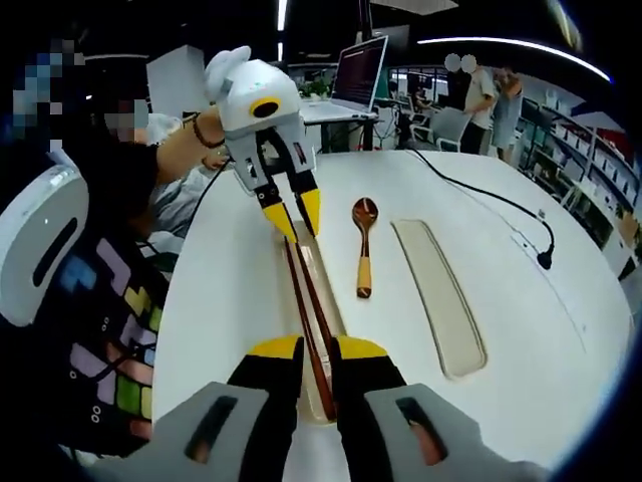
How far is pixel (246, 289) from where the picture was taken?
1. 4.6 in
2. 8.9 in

2.

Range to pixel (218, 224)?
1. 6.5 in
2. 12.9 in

2.

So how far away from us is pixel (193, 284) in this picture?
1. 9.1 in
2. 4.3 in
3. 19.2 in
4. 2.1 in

1.

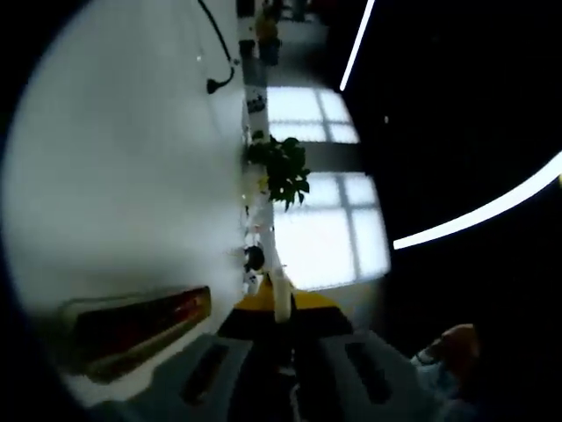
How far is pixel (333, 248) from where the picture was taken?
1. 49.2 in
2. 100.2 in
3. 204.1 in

2.

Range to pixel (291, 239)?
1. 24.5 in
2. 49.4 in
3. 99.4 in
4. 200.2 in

3.

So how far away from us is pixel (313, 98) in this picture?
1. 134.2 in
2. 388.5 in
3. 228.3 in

1.

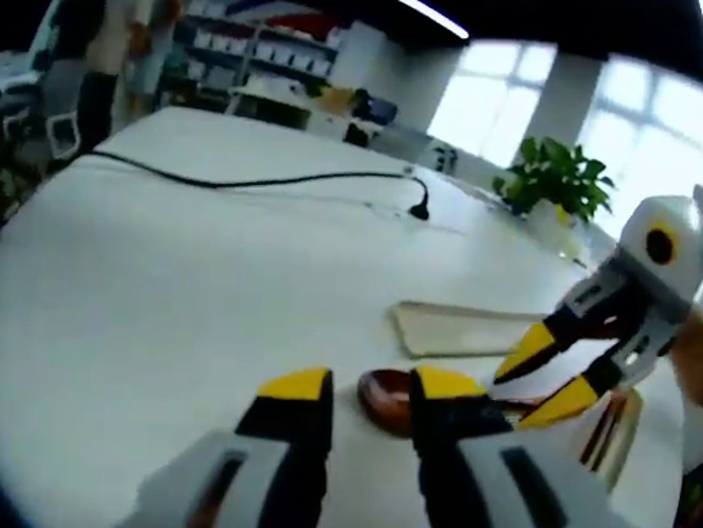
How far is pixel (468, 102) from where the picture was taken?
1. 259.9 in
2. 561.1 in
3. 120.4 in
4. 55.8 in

3.

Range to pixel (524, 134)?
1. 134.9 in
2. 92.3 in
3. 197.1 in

2.

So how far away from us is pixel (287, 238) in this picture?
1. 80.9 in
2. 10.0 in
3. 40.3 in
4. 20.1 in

2.

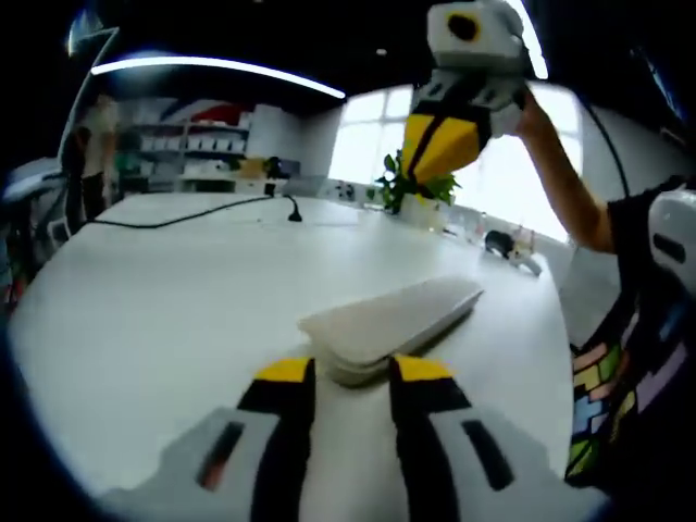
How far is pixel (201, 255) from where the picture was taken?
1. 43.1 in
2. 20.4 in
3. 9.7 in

3.

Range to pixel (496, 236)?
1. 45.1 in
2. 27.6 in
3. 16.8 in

2.

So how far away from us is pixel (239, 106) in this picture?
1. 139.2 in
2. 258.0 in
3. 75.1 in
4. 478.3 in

1.

